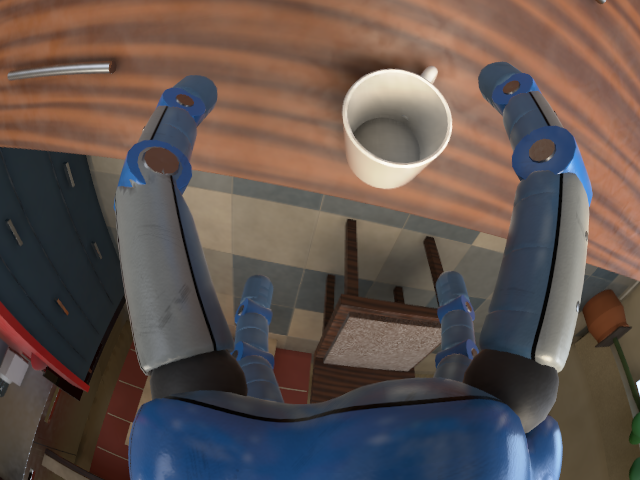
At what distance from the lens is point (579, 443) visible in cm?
171.9

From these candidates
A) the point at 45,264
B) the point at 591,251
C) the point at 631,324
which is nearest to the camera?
the point at 591,251

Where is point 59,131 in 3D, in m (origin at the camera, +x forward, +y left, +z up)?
(0.299, 0.386, 0.161)

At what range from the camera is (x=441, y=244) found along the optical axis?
1.476 metres

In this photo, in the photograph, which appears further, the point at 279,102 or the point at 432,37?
the point at 279,102

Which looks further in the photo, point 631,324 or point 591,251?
point 631,324

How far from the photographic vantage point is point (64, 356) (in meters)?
1.168

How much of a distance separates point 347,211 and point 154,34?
119.2 centimetres

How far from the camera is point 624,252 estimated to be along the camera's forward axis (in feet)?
1.250

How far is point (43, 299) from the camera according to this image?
1007 millimetres

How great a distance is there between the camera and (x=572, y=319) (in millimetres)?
38

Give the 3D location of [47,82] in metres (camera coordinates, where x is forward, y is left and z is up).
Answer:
(0.244, 0.378, 0.218)

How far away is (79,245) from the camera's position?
129.2 centimetres

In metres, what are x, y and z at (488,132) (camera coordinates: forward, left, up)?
(0.283, -0.190, 0.121)

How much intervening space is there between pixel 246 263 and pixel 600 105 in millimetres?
1676

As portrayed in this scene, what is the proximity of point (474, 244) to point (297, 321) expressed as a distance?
1300 millimetres

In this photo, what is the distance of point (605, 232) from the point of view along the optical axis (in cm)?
35.5

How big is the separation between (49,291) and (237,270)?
1.117 metres

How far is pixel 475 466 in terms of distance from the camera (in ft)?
0.067

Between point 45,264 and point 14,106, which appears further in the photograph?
point 45,264

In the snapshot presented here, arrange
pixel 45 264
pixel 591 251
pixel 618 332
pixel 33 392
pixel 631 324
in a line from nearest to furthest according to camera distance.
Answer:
pixel 591 251
pixel 45 264
pixel 33 392
pixel 618 332
pixel 631 324

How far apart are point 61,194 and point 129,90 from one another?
1.324 meters

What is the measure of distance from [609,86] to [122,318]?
3106 millimetres
